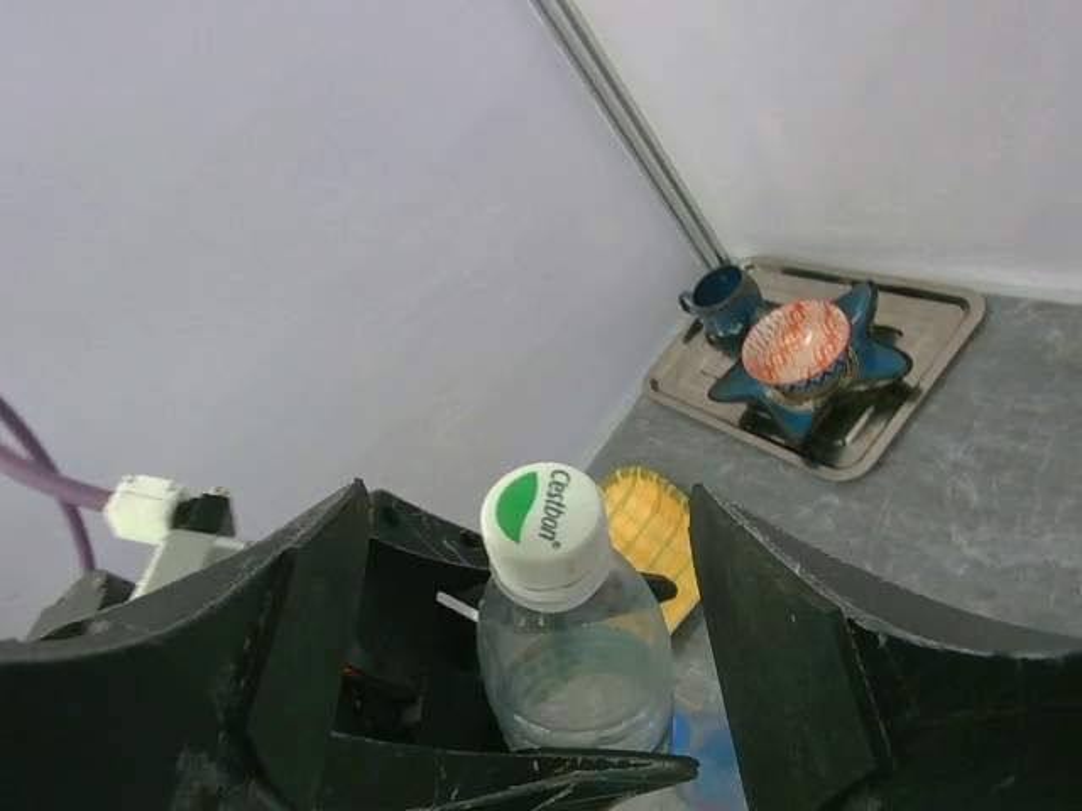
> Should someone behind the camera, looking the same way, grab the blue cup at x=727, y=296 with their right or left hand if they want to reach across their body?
left
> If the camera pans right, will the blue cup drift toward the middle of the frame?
yes
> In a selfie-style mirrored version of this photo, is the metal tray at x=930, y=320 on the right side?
no
